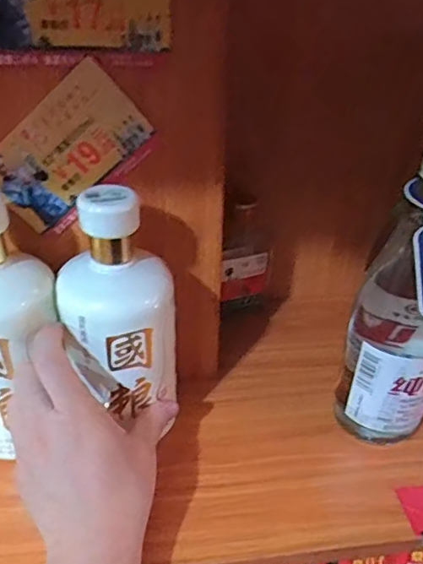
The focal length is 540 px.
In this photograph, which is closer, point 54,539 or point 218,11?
point 54,539

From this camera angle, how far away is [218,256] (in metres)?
0.427

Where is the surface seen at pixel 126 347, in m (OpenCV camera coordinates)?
(-0.056, 0.043, 0.352)

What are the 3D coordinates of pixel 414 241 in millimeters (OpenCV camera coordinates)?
(122, -24, 331)

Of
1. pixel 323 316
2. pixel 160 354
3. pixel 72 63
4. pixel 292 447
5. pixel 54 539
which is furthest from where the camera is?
pixel 323 316

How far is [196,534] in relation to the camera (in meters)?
0.351

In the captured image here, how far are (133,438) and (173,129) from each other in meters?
0.205

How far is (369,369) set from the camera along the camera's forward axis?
38.8cm

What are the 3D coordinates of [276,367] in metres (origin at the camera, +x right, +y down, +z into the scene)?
(0.061, 0.081, 0.503)

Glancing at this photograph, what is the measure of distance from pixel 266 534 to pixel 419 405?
0.149 meters

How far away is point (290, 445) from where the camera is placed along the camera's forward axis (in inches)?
16.76

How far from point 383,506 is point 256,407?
0.132 meters

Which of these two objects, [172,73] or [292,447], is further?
[292,447]

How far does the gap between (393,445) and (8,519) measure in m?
0.295

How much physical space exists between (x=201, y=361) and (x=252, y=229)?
13.9 cm

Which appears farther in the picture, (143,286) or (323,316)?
(323,316)

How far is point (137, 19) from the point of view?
0.332 metres

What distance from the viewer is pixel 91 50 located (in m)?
0.339

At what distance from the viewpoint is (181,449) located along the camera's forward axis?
0.415m

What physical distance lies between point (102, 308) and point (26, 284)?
5.4cm

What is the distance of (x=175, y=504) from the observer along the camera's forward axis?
37.1 cm

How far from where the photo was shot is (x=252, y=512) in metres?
0.369

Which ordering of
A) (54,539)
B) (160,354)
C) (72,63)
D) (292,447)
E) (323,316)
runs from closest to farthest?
(54,539), (72,63), (160,354), (292,447), (323,316)
